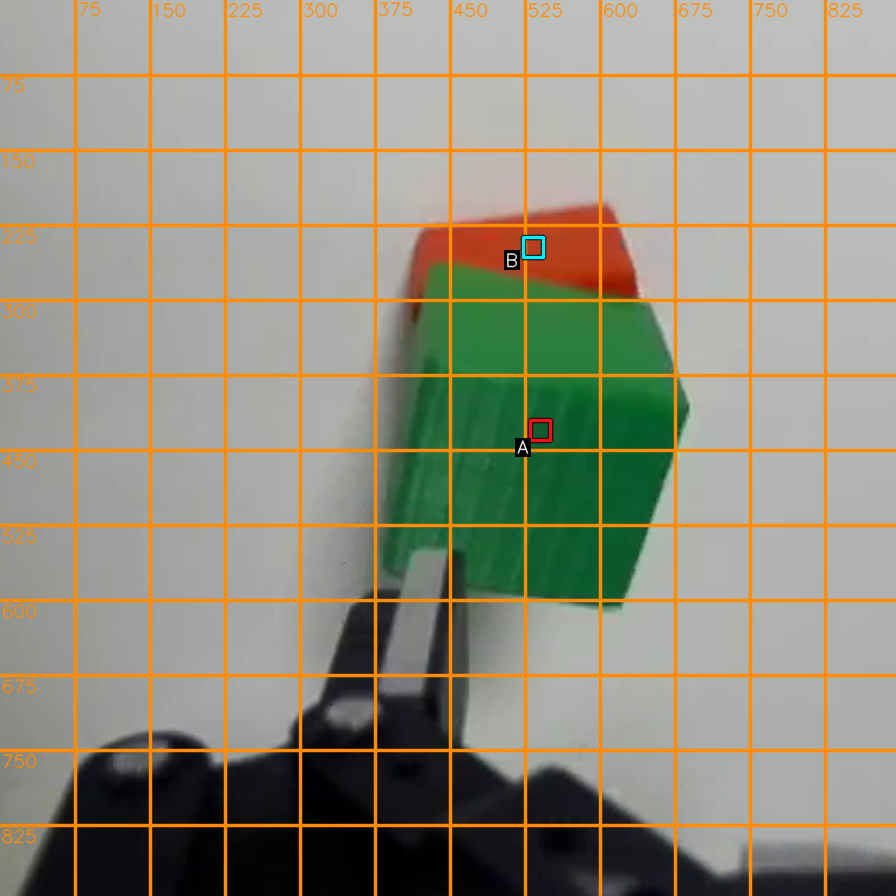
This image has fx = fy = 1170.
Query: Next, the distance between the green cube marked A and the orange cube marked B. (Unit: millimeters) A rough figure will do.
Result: 74 millimetres
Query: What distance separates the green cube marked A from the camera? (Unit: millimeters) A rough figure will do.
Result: 213 millimetres
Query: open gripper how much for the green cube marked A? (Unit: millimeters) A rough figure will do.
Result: 49 millimetres
